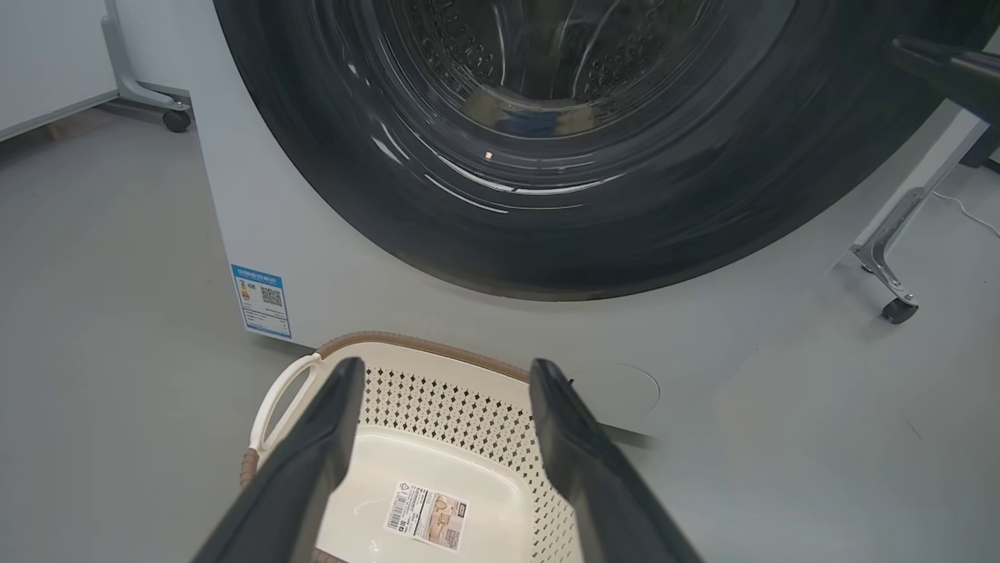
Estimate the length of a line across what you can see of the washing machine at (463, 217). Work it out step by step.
Actual size ≈ 58.8 cm
Edge pixels: (218, 217), (875, 217)
Size in pixels = 875 − 218 = 657 px
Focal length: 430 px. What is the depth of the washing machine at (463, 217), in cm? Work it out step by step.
Depth = focal length × actual size ÷ size in pixels = 430 × 58.8 ÷ 657 = 38.5 cm
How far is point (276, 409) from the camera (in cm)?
49.9
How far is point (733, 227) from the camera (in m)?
0.309
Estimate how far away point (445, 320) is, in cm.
48.6
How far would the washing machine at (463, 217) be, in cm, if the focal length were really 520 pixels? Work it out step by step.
Depth = focal length × actual size ÷ size in pixels = 520 × 58.8 ÷ 657 = 46.5 cm
